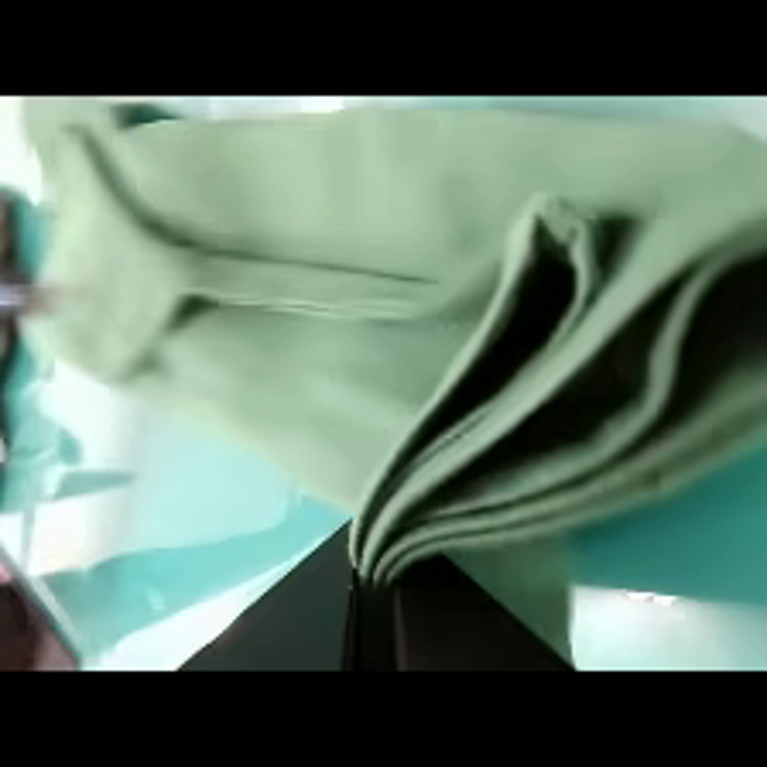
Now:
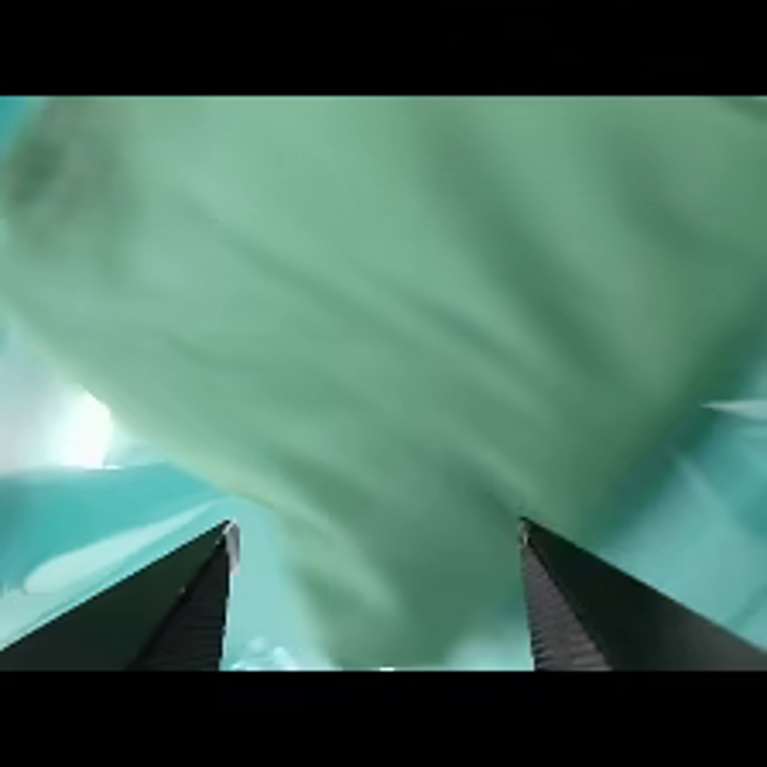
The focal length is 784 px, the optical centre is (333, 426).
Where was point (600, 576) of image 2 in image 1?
on the gripper
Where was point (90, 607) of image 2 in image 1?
on the gripper
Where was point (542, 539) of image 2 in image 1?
on the gripper
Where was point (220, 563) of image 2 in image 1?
on the gripper
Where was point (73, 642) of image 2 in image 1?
on the gripper
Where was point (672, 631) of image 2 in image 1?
on the gripper
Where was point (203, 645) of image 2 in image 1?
on the gripper
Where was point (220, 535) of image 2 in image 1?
on the gripper
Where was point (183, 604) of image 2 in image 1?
on the gripper
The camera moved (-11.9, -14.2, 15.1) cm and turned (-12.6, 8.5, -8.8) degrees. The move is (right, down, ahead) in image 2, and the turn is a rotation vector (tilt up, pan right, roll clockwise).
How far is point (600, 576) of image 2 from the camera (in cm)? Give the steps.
Same point in image 1: it moves with the camera, so can't triangulate
Depth by eye ≈ 13.4 cm
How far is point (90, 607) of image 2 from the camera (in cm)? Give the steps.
Same point in image 1: it moves with the camera, so can't triangulate
Depth by eye ≈ 12.4 cm
